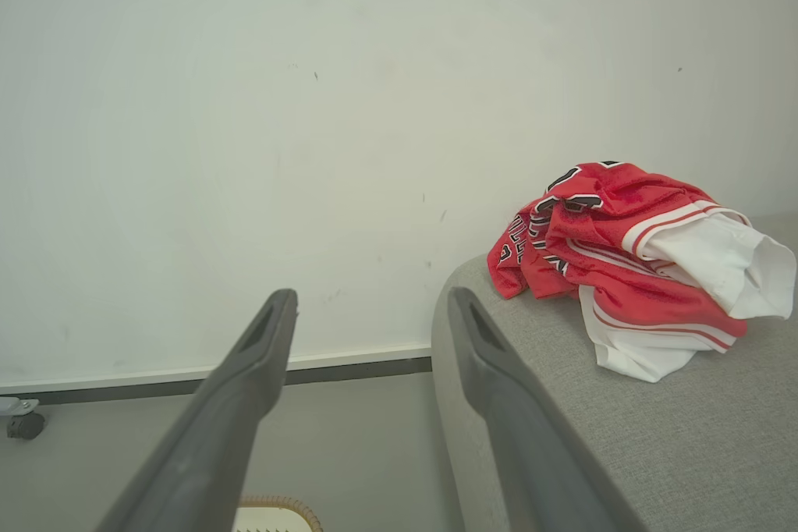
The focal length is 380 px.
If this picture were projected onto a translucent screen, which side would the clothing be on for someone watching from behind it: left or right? left
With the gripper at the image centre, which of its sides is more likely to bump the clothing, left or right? right
